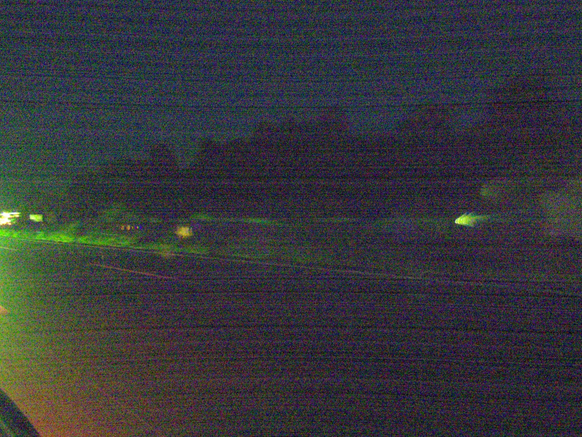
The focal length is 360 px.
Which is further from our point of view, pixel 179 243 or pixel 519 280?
pixel 179 243

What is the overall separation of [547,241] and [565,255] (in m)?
0.61

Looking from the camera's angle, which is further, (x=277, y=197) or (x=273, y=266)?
(x=277, y=197)

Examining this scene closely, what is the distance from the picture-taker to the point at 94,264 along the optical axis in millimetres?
13431

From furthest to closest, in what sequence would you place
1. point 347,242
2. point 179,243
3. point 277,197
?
1. point 277,197
2. point 179,243
3. point 347,242

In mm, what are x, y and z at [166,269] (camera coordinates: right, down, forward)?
(-4048, 1600, 11724)

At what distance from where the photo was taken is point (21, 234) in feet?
143

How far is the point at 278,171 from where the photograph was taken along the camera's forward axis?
48.8 metres

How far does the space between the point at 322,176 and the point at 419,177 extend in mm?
11131

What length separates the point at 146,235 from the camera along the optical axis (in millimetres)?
23181

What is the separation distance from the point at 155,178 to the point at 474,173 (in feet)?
192

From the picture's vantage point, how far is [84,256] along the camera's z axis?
17116 mm

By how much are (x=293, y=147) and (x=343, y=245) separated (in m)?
33.8

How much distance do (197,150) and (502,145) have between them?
45919mm

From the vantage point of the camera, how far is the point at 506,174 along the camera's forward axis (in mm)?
30342

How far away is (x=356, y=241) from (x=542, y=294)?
20.8ft

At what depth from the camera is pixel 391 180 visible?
36.6 meters

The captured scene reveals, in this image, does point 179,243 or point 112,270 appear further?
point 179,243

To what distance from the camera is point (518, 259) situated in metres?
10.2

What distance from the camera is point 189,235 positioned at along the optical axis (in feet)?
64.3

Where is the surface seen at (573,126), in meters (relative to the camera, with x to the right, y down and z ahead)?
(22.65, -7.21, 29.49)

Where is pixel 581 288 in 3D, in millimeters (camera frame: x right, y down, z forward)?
(5959, 1388, 7538)

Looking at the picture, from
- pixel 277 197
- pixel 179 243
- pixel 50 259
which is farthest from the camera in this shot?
pixel 277 197
